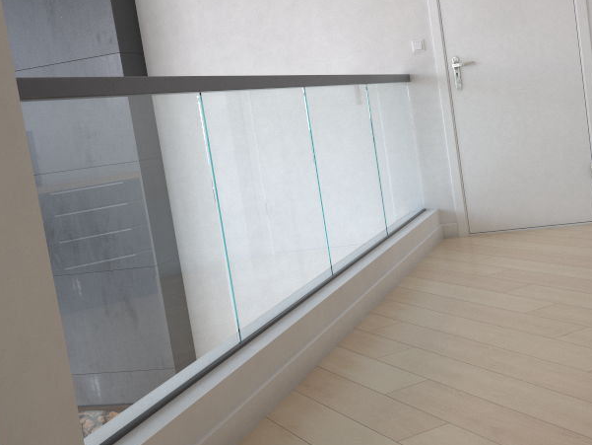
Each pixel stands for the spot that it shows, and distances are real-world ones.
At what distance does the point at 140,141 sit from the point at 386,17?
3491 millimetres

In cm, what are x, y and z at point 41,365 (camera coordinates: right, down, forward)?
(-52, 29, 185)

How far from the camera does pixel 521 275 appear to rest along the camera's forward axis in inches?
167

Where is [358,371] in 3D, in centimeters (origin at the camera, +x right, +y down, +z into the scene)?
(22, 53, 313)

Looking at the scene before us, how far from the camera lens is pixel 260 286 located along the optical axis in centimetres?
315

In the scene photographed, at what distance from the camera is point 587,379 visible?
8.68ft

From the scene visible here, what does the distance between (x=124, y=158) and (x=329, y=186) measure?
1.69 meters

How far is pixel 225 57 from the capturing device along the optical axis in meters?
6.06

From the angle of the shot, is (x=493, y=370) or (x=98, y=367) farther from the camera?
(x=493, y=370)

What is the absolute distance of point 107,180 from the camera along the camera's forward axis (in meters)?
2.31

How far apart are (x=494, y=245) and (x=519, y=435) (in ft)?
9.73

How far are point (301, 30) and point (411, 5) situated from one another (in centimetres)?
76

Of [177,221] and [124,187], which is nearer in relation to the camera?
[124,187]

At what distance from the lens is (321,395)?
9.63 feet

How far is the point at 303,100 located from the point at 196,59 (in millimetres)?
2548

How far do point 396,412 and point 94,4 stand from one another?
424 cm

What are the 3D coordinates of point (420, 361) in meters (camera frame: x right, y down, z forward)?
(0.45, 0.50, 3.12)

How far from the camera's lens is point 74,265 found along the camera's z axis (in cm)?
214

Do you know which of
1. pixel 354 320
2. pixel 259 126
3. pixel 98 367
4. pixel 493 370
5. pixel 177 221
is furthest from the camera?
pixel 354 320

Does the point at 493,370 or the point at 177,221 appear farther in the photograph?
the point at 493,370

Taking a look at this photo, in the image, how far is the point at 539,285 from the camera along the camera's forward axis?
13.0 feet

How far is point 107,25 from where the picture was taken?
19.6 ft

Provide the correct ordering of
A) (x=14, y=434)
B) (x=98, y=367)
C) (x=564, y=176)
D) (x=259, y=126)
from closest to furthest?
(x=14, y=434) → (x=98, y=367) → (x=259, y=126) → (x=564, y=176)
